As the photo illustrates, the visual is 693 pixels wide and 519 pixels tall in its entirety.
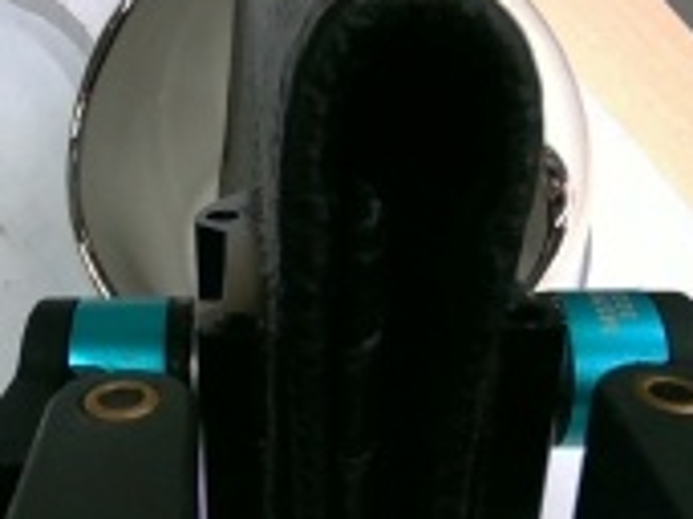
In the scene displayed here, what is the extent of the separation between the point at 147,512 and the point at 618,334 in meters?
0.052

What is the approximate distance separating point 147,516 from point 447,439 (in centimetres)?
2.8

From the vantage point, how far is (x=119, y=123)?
233mm

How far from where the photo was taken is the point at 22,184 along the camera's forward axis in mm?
288

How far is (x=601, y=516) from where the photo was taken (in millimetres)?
78

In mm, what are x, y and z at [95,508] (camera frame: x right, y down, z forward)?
(-18, 18, 60)

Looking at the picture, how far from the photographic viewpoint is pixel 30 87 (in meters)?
0.300

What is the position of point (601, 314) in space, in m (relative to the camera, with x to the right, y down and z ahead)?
(0.026, 0.006, 0.093)

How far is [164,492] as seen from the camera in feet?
0.206

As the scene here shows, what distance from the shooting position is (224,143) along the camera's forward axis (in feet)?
0.818

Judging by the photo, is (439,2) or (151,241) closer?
(439,2)

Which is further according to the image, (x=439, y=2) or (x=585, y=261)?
(x=585, y=261)

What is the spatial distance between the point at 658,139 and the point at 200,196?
0.202 metres

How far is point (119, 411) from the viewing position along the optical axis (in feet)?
0.243

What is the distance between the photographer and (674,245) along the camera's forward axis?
332 mm

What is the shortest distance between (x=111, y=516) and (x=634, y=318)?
0.188 feet

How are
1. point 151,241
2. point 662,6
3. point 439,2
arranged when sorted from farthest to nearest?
point 662,6 → point 151,241 → point 439,2

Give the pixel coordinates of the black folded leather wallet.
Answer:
(387, 192)
